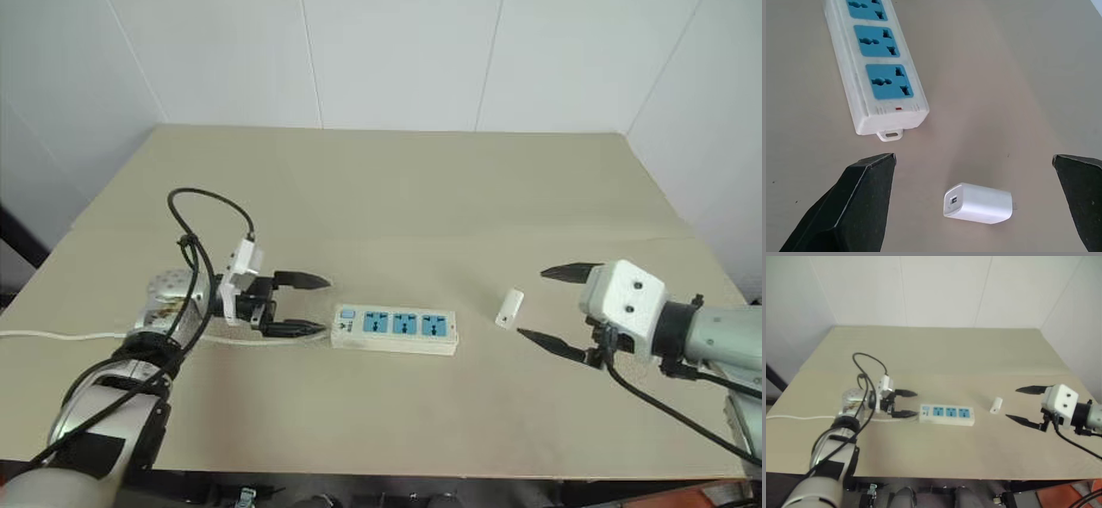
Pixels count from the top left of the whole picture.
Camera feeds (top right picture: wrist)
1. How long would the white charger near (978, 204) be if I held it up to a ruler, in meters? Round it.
About 0.06 m.
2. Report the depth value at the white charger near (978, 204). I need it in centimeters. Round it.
About 21 cm.
